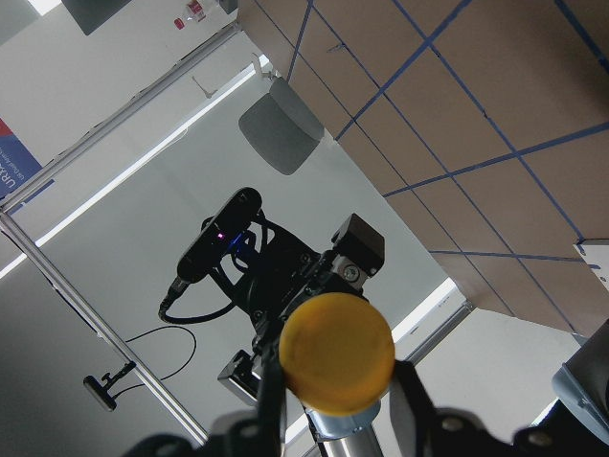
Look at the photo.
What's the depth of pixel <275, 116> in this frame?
Roughly 2214 millimeters.
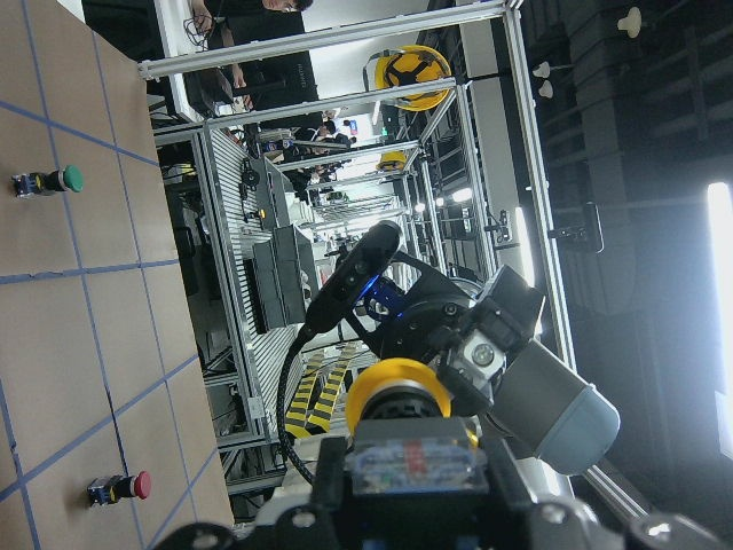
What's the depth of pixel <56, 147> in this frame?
Roughly 812 millimeters.
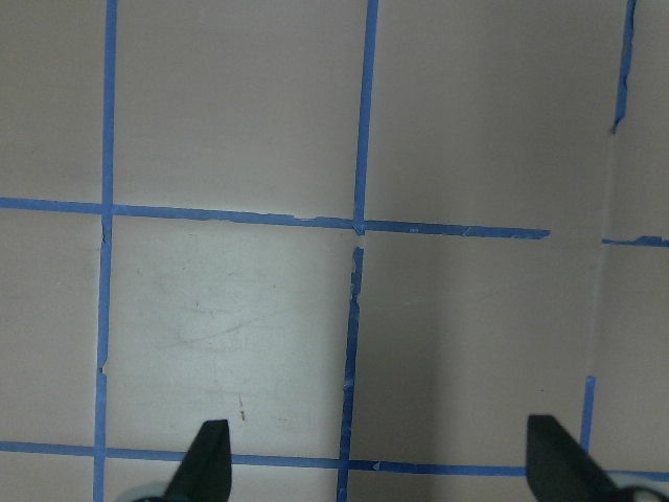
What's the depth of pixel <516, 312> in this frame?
Roughly 473 millimeters.
